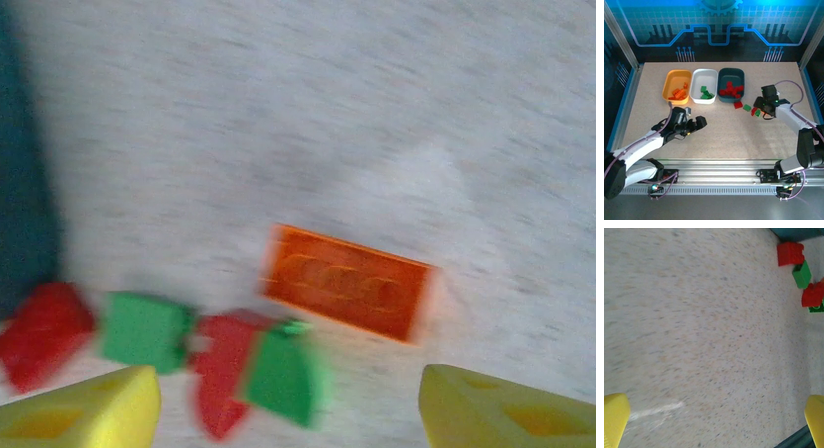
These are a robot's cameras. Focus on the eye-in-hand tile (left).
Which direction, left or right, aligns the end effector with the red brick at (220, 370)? left
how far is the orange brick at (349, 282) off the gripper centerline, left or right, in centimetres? right: 2.5 centimetres
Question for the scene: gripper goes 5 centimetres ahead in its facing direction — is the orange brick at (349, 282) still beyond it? yes
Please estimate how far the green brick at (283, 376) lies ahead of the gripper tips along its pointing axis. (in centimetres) around 4.0 centimetres
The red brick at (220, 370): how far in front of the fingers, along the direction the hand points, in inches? around 1.8 inches
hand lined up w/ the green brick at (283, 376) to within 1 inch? no
